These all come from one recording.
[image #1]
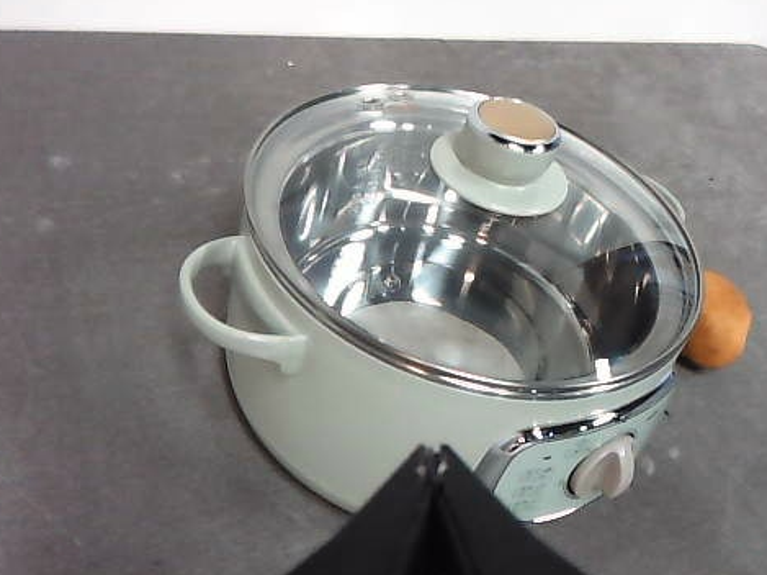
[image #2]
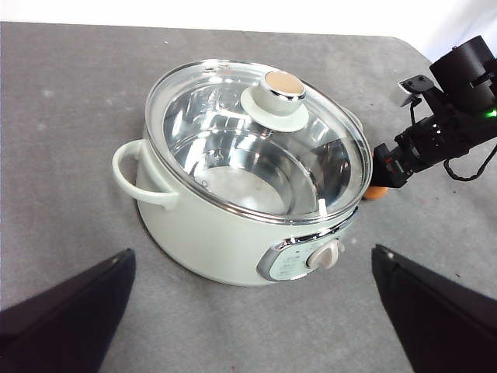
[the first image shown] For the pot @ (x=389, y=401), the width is 23 cm.
